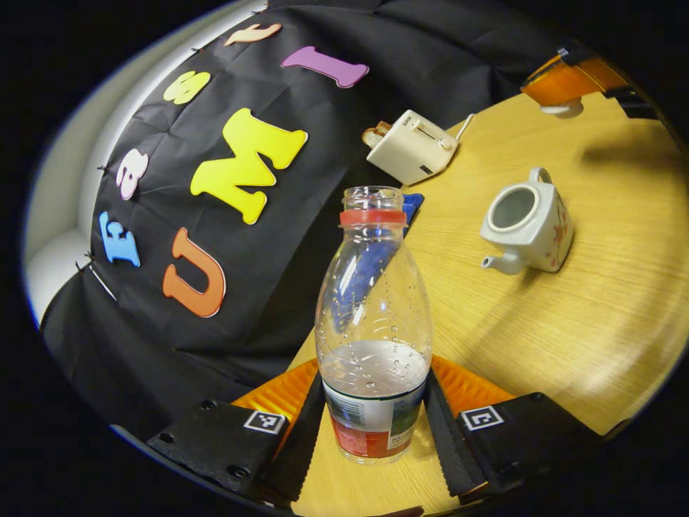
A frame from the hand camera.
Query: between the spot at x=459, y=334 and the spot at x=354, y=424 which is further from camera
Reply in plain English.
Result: I'd go with the spot at x=459, y=334.
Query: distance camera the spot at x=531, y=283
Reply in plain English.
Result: 14cm or so.
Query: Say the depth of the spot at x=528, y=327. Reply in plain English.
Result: The depth is 12cm.
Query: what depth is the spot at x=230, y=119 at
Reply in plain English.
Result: The depth is 51cm.
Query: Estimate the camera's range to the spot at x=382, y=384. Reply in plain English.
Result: Roughly 8cm.
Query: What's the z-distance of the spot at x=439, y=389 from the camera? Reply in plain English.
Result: Roughly 9cm from the viewpoint.
